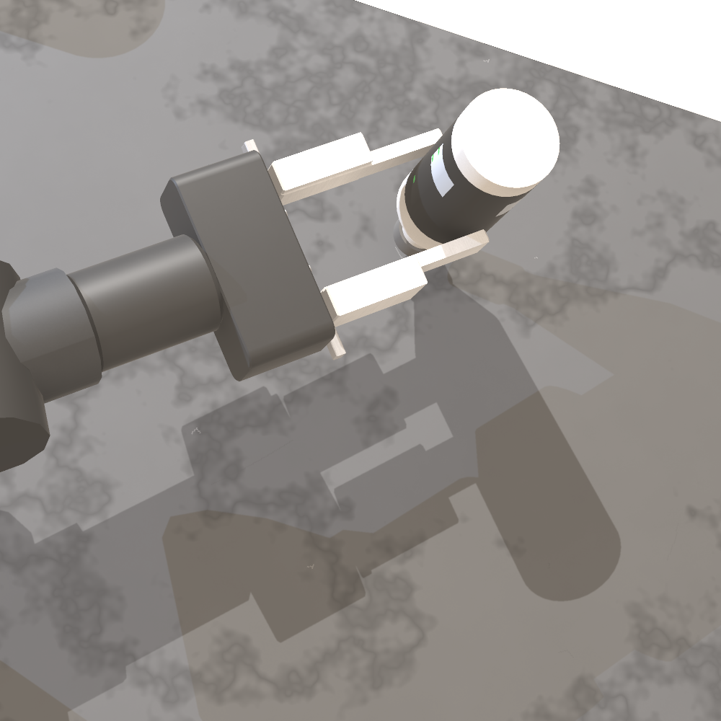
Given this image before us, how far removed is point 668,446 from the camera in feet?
3.77

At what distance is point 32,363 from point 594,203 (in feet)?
1.36

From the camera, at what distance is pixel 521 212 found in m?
1.20

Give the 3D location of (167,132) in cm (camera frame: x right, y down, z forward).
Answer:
(-12.3, -14.6, 120.0)

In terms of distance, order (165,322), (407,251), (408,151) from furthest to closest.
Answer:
(407,251) → (408,151) → (165,322)

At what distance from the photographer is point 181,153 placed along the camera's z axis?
47.06 inches

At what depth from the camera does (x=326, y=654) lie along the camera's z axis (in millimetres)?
1076

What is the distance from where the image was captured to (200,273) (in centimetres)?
100.5

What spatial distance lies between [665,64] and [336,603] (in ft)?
4.46

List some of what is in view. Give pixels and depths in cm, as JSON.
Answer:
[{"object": "bottle", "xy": [476, 170], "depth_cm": 99.8}]

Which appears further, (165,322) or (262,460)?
(262,460)

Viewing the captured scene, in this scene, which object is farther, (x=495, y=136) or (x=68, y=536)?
(x=68, y=536)

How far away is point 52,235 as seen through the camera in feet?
3.82

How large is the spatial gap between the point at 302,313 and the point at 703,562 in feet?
0.97

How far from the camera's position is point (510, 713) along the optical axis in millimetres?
1074

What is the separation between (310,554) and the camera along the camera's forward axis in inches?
43.25

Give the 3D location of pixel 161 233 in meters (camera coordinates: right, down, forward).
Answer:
(-0.124, -0.079, 1.172)

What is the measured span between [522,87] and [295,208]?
7.01 inches
